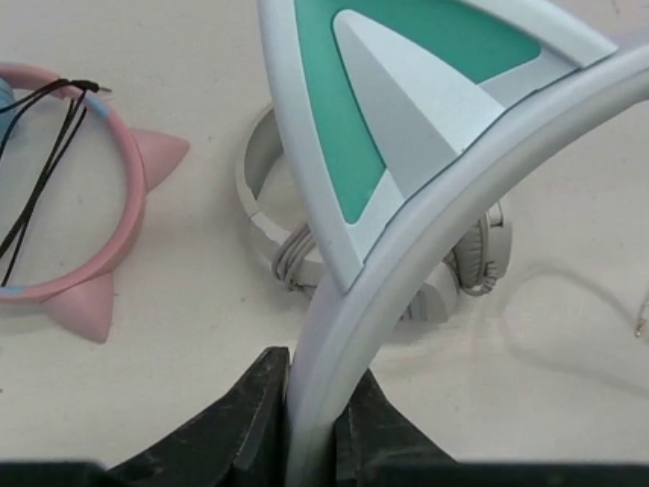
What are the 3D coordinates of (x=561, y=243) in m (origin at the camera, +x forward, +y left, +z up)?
(0.490, -0.197, 0.000)

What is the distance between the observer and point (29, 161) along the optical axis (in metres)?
0.48

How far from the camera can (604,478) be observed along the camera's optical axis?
0.03 metres

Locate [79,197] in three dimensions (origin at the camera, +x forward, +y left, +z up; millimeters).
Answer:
(472, 191, 35)

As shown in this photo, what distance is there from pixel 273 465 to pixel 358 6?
7.5 centimetres

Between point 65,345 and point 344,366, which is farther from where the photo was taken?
point 65,345

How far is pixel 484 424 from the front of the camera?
43.8 cm

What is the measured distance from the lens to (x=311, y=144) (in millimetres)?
86

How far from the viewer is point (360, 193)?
8.8 centimetres

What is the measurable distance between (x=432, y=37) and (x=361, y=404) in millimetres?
60

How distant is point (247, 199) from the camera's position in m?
0.42

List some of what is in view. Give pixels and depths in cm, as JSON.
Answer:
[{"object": "cat-ear point", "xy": [387, 94], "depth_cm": 8.5}, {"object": "pale headband", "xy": [319, 367], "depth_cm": 9.3}]

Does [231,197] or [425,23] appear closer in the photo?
[425,23]

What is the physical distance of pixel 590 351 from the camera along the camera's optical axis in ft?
1.52

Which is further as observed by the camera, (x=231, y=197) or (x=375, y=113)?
(x=231, y=197)

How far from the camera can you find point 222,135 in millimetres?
499

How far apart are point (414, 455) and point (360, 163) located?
0.04 meters

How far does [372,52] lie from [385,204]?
0.069 feet
